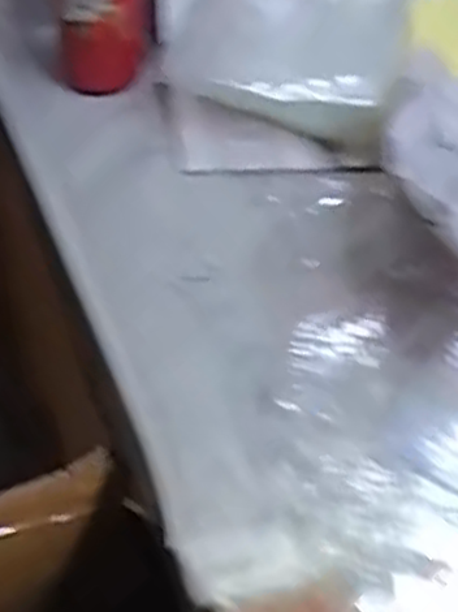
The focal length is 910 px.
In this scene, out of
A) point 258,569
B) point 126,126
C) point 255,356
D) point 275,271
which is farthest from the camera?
point 126,126

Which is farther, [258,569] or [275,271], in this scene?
[275,271]

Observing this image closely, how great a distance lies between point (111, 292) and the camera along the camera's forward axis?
1.810 ft

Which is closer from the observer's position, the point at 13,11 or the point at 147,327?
the point at 147,327

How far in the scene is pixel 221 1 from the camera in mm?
668

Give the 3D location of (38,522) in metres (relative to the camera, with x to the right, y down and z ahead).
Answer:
(-0.102, 0.115, 0.489)

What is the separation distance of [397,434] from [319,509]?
6.4 cm

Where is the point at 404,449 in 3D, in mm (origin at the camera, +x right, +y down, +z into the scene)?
(90, 74, 481)

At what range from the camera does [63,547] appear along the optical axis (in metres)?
0.508

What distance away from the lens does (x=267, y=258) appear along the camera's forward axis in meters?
0.577

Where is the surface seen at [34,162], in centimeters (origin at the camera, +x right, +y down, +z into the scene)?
(-13.7, -10.1, 62.7)

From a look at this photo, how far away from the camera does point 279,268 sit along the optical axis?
570mm

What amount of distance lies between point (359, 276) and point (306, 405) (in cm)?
9.7

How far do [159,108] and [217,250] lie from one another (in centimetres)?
14.6

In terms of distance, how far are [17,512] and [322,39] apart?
0.426 metres

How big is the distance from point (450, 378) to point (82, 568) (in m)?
0.231

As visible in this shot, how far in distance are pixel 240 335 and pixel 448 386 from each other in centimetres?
11.8

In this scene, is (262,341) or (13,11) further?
(13,11)

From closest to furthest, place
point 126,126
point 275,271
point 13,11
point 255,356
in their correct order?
point 255,356 → point 275,271 → point 126,126 → point 13,11

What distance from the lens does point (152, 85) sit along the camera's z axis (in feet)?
2.253

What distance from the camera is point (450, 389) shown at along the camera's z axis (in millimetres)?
503

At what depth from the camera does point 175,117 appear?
65.6cm

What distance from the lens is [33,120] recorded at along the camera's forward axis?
670 mm
